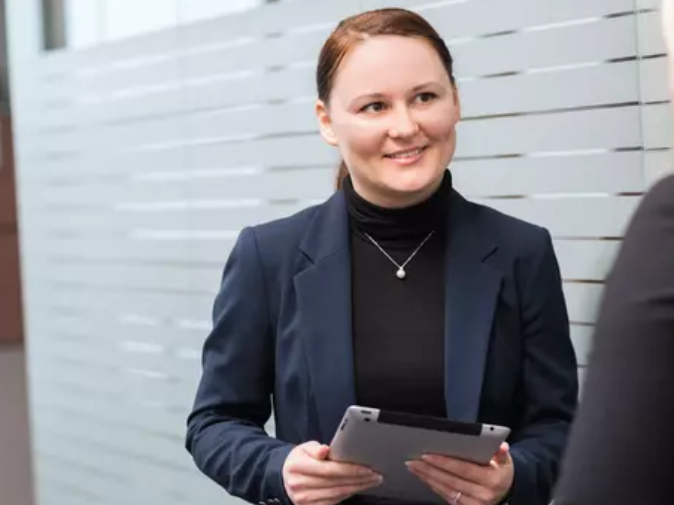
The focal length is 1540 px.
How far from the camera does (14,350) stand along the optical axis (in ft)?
22.6

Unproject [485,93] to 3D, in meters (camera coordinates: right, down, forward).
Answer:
(0.36, -0.39, 3.74)

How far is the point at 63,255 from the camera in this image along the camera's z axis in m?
5.90

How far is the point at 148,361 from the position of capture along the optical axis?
5329 mm

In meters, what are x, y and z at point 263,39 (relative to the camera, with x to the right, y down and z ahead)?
(-0.22, -0.64, 4.61)

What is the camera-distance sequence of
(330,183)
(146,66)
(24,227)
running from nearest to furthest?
1. (330,183)
2. (146,66)
3. (24,227)

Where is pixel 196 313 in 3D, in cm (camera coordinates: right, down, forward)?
(-46, 20, 502)

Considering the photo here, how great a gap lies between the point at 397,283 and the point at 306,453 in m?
0.32

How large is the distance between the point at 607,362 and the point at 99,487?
179 inches

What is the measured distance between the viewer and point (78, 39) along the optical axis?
5632mm

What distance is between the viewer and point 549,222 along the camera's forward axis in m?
3.58

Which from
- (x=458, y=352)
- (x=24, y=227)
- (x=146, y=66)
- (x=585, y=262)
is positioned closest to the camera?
(x=458, y=352)

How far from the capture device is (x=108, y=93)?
5.46 meters

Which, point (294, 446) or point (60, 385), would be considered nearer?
point (294, 446)

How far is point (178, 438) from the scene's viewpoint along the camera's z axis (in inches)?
203

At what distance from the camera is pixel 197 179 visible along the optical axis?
16.3 feet

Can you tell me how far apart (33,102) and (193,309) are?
1.45m

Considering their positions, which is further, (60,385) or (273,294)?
(60,385)

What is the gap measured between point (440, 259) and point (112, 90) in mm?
3177

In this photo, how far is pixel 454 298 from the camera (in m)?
2.39

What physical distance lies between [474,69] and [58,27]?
2.49 meters

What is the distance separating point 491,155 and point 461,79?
0.21 m
